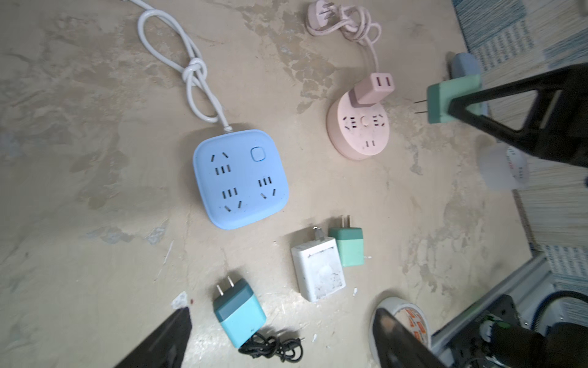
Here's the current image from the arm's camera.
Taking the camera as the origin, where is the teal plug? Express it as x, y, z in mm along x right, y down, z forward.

(-43, 127, 211)

